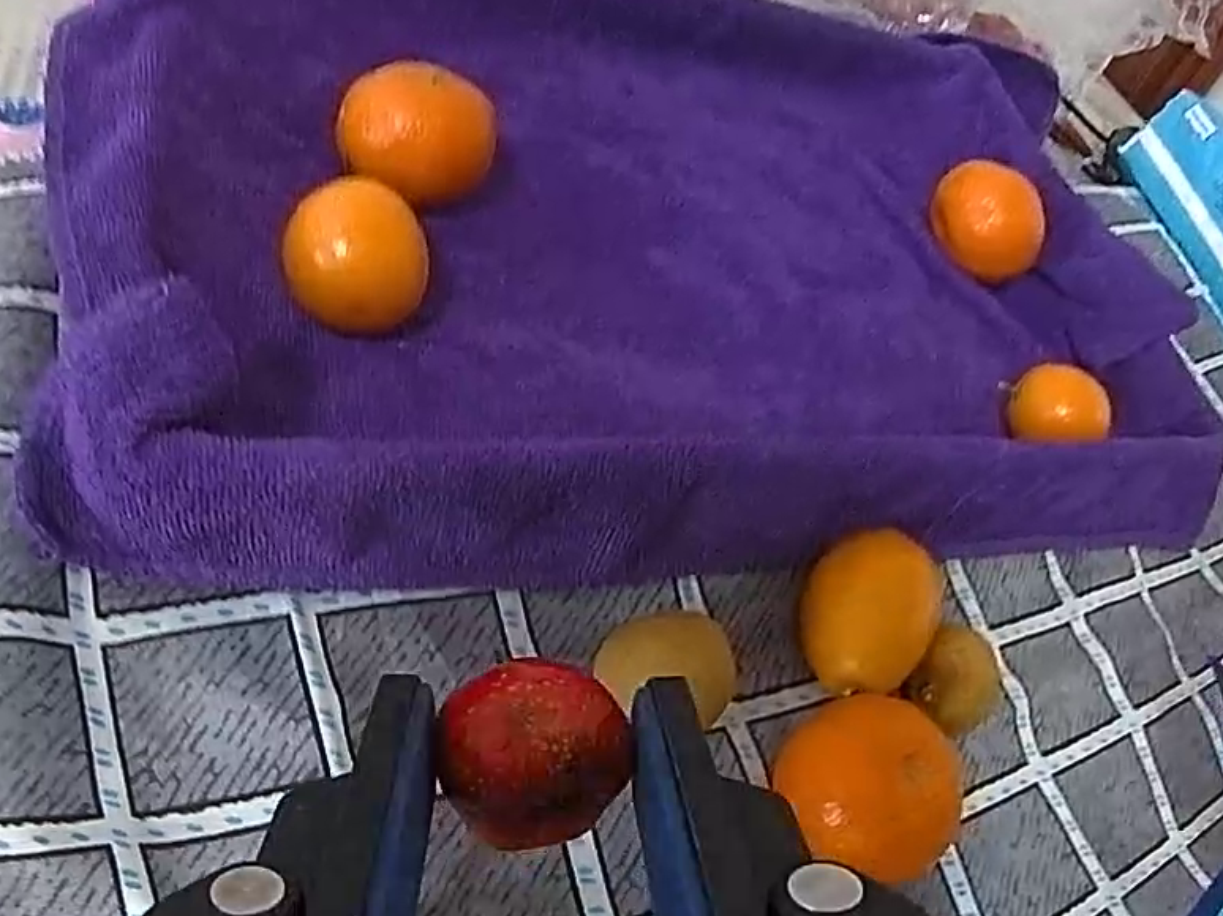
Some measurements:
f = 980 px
Prompt: Using a heat-style depth colormap where near is light and far is dark, would the red fruit seen at column 533, row 733 or the round orange fruit seen at column 876, row 784 be the lighter patch? Choose the round orange fruit seen at column 876, row 784 or the red fruit seen at column 533, row 733.
1. the round orange fruit 2. the red fruit
Response: 2

Prompt: Reading this image like a line of English text, which would you reach first, the red fruit seen at column 533, row 733 or the yellow fruit seen at column 876, row 585?
1. the yellow fruit 2. the red fruit
Response: 2

Prompt: If a detector's box slid from the yellow fruit seen at column 876, row 585 onto the red fruit seen at column 533, row 733 by mistake, did it slide left or right?
1. right 2. left
Response: 2

Prompt: In pixel coordinates where y counts downward from the top row, which of the round orange fruit seen at column 876, row 784 or the yellow fruit seen at column 876, row 585 has the smaller y value?
1. the yellow fruit 2. the round orange fruit
Response: 1

